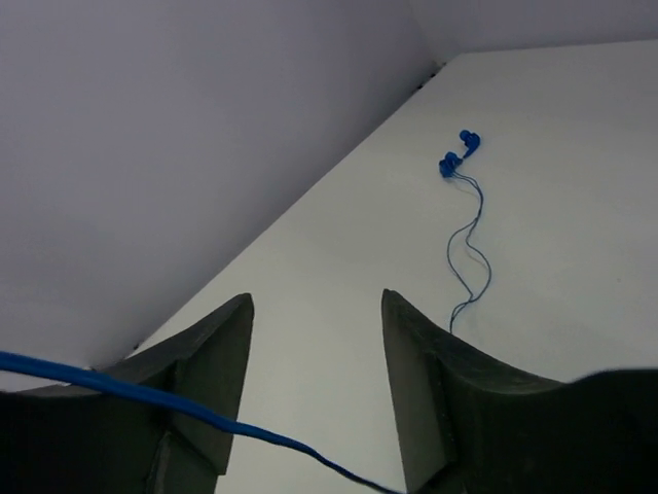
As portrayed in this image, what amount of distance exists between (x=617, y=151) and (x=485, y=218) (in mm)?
110

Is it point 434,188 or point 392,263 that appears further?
point 434,188

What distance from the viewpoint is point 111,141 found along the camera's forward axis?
0.532m

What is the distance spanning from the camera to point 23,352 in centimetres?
57.1

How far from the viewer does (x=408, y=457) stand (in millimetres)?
107

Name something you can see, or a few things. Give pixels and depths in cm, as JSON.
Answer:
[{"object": "plug", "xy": [448, 165], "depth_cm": 42.3}]

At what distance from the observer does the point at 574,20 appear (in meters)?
0.442

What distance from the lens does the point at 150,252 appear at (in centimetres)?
59.7

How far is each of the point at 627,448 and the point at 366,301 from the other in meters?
0.338

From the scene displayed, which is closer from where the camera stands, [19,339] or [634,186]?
[634,186]

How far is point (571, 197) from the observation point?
1.026 feet

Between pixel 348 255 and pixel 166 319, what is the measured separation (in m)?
0.360

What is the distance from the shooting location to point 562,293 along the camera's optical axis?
0.264 meters

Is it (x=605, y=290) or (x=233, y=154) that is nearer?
(x=605, y=290)

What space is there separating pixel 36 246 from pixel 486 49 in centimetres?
67.6

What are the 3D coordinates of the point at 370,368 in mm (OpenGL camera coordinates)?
(31, -92, -314)

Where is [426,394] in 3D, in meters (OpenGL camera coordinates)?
(0.020, -0.031, -0.086)

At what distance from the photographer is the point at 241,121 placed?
590mm
